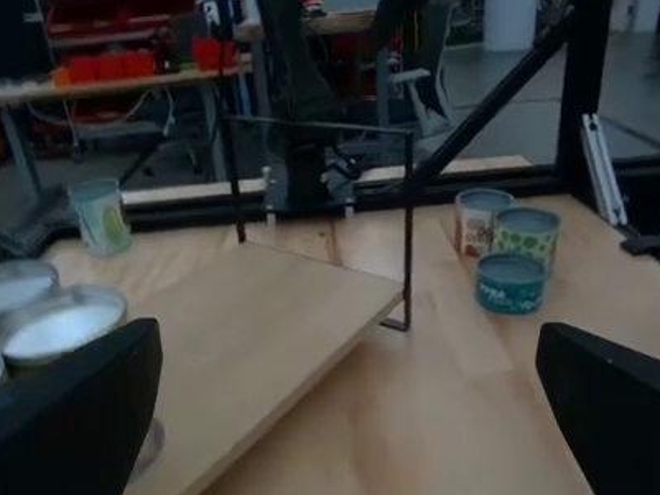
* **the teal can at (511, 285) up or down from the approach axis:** down
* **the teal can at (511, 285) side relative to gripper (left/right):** right
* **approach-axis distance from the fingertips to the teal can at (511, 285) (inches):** 14.2
